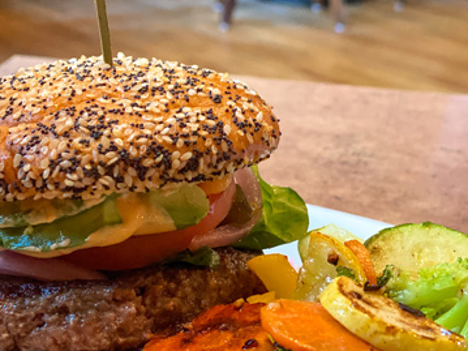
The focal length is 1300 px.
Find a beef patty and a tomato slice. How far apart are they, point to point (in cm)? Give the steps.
Beef patty: at (60, 313), depth ~ 38.6 cm
Tomato slice: at (154, 243), depth ~ 40.3 cm
Difference across the image ~ 3.4 cm
Depth difference = 40.3 - 38.6 = 1.7 cm
Distance = sqrt(difference across the image**2 + depth difference**2) = sqrt(3.4**2 + 1.7**2) = 3.8 cm
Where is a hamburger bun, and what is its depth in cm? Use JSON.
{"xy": [91, 132], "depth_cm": 38.6}
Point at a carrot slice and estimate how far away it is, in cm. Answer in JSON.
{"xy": [321, 334], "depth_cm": 32.9}
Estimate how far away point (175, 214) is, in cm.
39.8
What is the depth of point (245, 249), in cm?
43.5
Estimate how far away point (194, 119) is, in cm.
39.7
